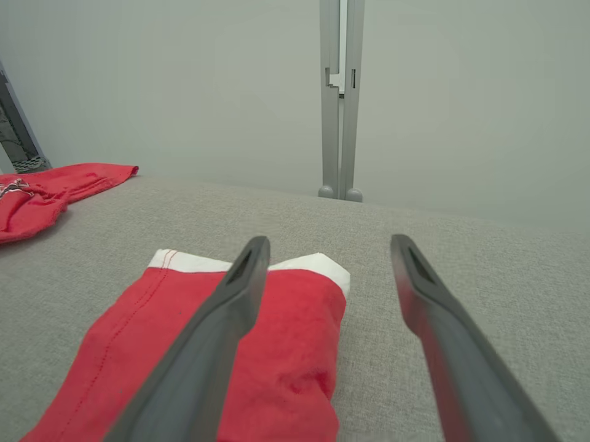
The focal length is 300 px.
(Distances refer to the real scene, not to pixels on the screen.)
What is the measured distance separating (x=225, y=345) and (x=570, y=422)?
8.93 inches

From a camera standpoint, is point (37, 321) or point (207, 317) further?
point (37, 321)

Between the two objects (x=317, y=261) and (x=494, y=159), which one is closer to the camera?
(x=317, y=261)

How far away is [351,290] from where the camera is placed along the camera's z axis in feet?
0.869

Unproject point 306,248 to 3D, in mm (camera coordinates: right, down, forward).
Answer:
(13, 29, 318)

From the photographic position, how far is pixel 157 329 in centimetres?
18.3

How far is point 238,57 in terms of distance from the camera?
649mm

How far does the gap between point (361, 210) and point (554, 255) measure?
0.217 meters

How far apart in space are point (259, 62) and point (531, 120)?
54.2 cm

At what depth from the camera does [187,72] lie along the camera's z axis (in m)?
0.707

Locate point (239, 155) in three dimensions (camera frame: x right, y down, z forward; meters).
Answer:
(-0.137, -0.166, 0.776)

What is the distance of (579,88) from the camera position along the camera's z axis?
0.465m

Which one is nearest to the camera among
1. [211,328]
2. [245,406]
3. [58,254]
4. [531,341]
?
[211,328]

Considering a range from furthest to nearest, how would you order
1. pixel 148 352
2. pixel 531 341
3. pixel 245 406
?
pixel 531 341 → pixel 148 352 → pixel 245 406

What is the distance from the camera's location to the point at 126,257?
323mm

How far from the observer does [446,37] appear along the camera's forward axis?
19.70 inches

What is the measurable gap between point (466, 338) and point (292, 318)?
0.115 metres

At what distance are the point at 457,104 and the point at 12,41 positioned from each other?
1143 millimetres

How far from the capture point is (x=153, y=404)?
0.056 metres

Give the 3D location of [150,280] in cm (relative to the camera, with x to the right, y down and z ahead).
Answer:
(-10.0, 4.1, 21.8)

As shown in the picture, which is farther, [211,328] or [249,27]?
[249,27]

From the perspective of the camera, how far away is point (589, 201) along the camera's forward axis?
1.796 feet

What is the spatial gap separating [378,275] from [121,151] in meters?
0.896
